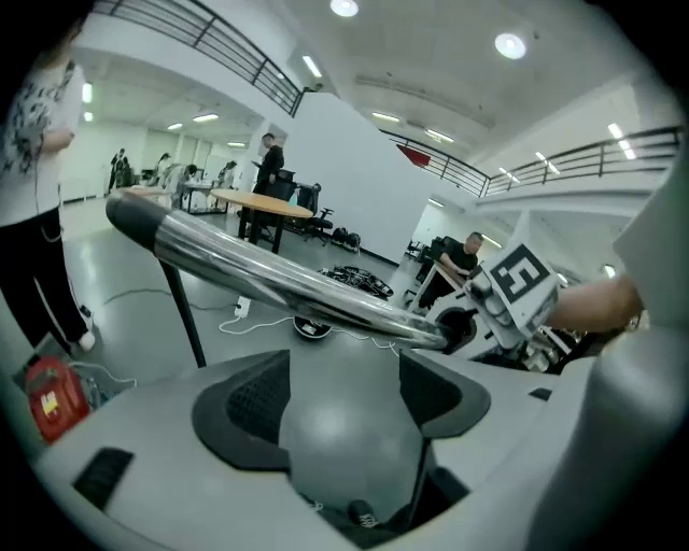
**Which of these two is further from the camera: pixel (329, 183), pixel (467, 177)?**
pixel (467, 177)

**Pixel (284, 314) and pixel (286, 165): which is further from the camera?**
pixel (286, 165)

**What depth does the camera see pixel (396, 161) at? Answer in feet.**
10.5

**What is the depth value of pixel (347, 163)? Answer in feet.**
11.0

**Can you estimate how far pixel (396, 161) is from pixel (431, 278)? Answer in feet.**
9.6

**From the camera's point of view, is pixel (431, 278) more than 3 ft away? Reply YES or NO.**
YES

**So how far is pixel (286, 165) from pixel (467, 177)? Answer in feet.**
18.2

